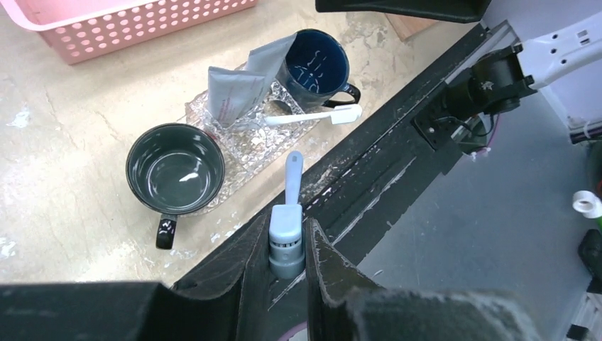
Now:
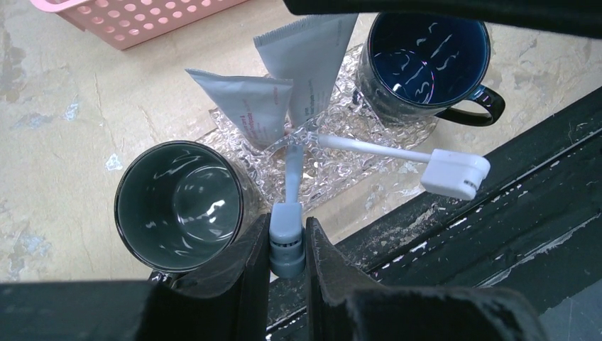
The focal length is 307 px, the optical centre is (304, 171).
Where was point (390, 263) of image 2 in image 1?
[311, 205]
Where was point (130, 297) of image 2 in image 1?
on the gripper
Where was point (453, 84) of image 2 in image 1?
[330, 84]
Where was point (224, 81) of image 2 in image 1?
[227, 74]
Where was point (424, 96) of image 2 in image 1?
[315, 91]
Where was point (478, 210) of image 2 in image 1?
[356, 163]
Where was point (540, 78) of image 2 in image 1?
[374, 82]
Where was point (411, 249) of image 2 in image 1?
[322, 194]
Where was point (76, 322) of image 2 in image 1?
on the gripper
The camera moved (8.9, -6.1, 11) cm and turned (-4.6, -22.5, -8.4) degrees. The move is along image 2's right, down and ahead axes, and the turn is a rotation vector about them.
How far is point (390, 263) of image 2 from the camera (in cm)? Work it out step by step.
In image 1: (311, 205)
Lens distortion: small
Corrected for the turn = (311, 205) rotated by (4.6, 22.5, 8.4) degrees = (435, 192)
Disparity in y = 192 - 263 = -71 px
Pixels from centre = 192 - 171 = 21 px
Depth = (focal length × move down - pixels from centre × move ahead) / disparity = (307 × (-6.1) - 21 × 11) / (-71) = (-1872.7 - 231) / (-71) = -2103.7 / (-71) = 29.6 cm
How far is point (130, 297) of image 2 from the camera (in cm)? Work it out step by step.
In image 1: it moves with the camera, so can't triangulate
Depth by eye ≈ 3.3 cm
